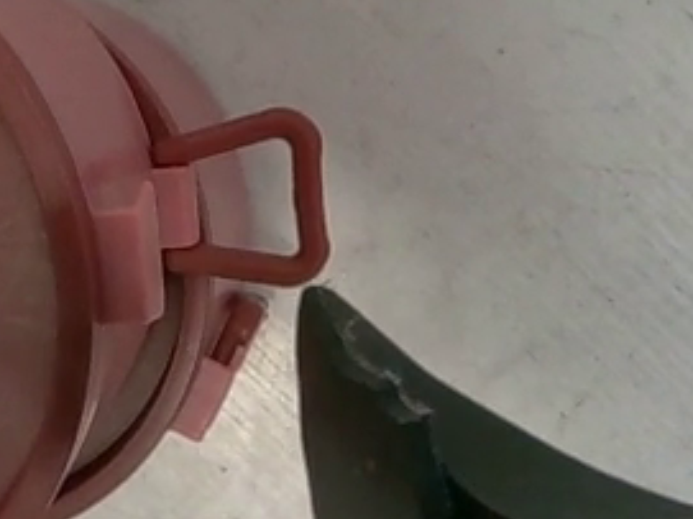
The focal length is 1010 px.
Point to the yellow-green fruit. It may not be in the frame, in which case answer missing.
missing
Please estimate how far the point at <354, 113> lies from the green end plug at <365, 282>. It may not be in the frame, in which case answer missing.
missing
